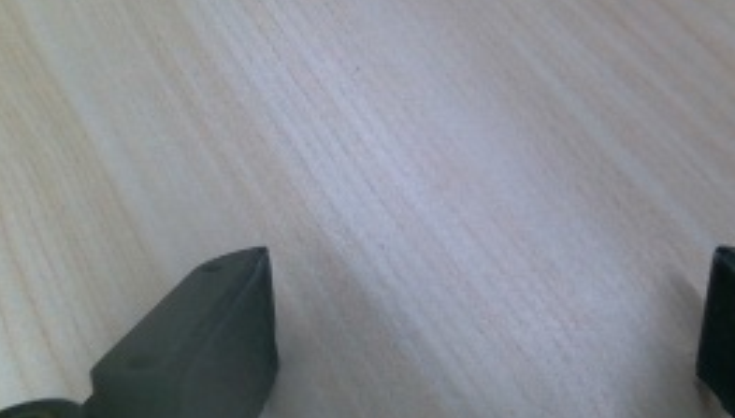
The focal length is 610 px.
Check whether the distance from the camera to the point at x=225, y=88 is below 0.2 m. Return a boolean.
True

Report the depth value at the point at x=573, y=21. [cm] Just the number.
12

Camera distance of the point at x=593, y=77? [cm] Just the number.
12

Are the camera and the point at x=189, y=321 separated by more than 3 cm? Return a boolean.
True

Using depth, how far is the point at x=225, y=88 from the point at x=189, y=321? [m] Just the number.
0.07

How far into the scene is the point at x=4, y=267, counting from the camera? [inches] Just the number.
5

